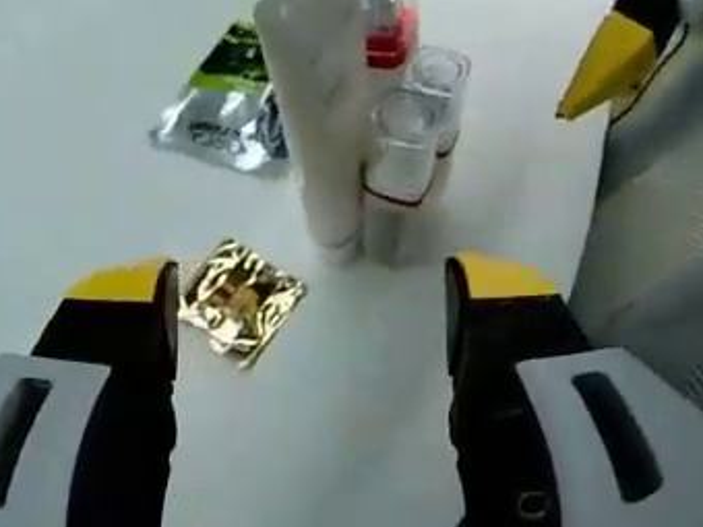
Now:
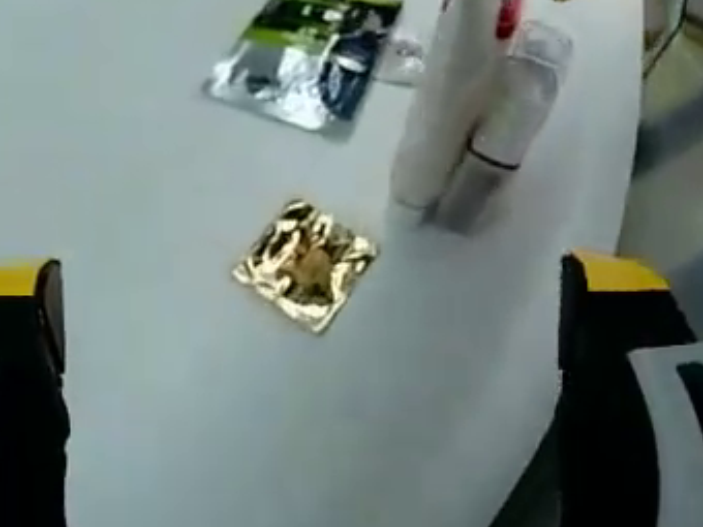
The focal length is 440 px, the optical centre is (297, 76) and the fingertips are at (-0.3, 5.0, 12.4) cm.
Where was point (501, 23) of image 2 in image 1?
[381, 54]
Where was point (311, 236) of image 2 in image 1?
[241, 274]
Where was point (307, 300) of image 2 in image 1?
[234, 337]
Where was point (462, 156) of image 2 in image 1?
[361, 194]
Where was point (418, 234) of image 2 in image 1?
[345, 270]
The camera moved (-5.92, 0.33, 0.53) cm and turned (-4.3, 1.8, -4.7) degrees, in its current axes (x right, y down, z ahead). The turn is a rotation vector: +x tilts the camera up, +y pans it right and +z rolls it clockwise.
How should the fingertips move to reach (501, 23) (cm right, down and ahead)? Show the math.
In image 1: (381, 54)
Lens distortion: too large to triangulate
Depth: about 18.3 cm
Right of the camera: about 9.2 cm
Down from the camera: about -2.4 cm
From the fingertips = (right, down, depth) - fingertips = (9.2, -2.4, 18.3) - (-0.3, 5.0, 12.4) = (9.5, -7.4, 5.9) cm
If I closed now, would that point be between the fingertips? no
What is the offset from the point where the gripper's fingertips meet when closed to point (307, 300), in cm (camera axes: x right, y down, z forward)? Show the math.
In image 1: (234, 337)
Lens distortion: too large to triangulate
Depth: about 22.0 cm
Right of the camera: about 0.5 cm
Down from the camera: about 12.3 cm
From the fingertips = (right, down, depth) - fingertips = (0.5, 12.3, 22.0) - (-0.3, 5.0, 12.4) = (0.8, 7.3, 9.6) cm
If I closed now, would that point be between the fingertips? no
